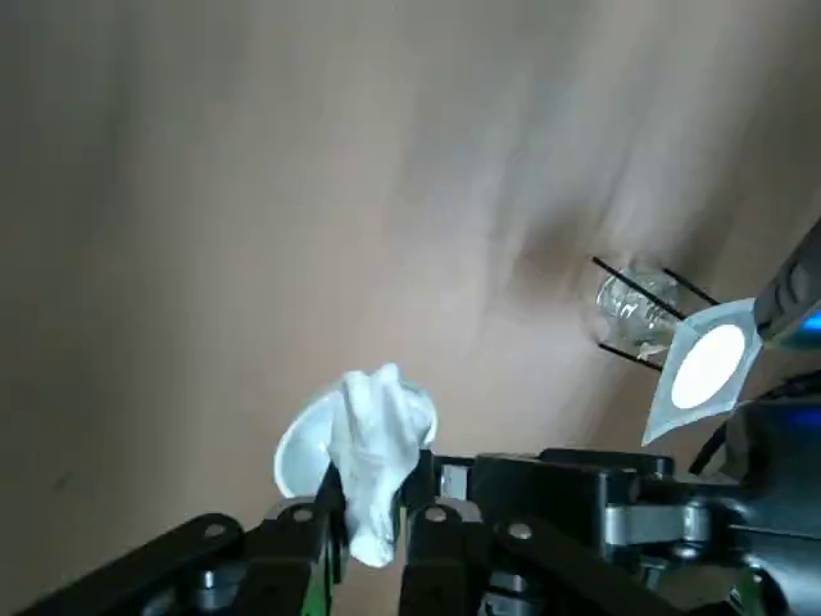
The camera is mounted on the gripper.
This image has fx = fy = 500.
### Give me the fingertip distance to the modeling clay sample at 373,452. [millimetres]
Around 26 mm to the modeling clay sample at 373,452.

